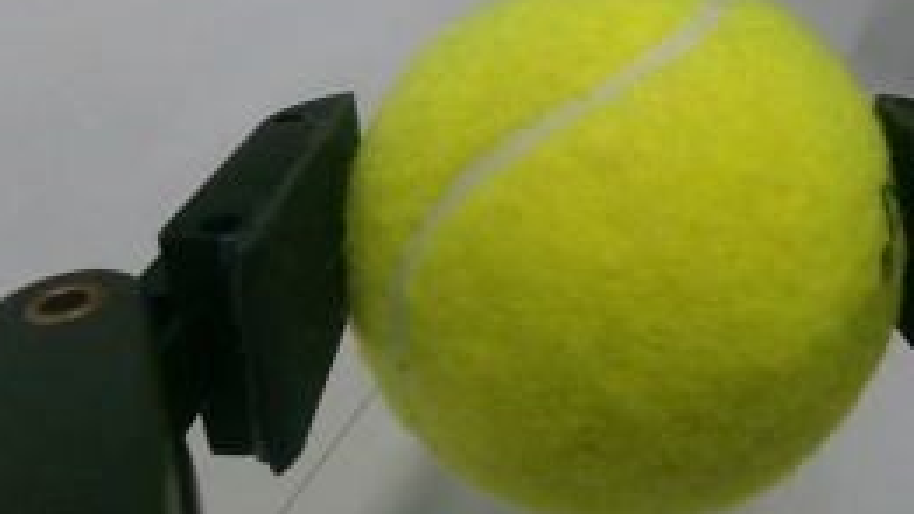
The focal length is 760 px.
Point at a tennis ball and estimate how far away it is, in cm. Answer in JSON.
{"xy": [628, 243], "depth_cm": 7.6}
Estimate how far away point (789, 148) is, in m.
0.08
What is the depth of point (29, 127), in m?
0.17
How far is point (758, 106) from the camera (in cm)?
7.9
